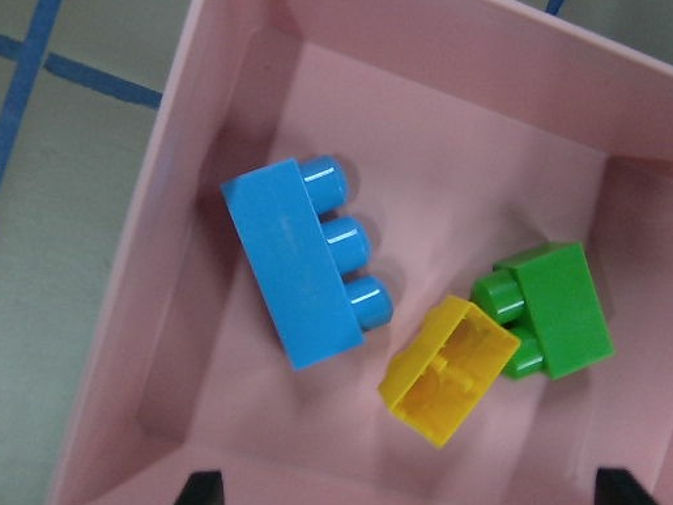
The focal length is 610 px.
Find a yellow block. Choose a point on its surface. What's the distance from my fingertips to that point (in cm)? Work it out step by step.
Where the fingertips would meet: at (412, 476), depth: about 16.0 cm
Yellow block: at (435, 381), depth: about 29.3 cm
Ahead = object depth - fingertip depth = 29.3 - 16.0 = 13.3 cm
Right of the fingertips: about 2.2 cm
Down from the fingertips: about 0.2 cm
Straight-line distance = sqrt(ahead^2 + right^2 + down^2) = sqrt(13.3^2 + 2.2^2 + 0.2^2) = 13.5 cm
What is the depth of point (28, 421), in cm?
30.8
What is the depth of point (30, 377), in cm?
30.7
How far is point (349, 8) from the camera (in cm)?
27.0
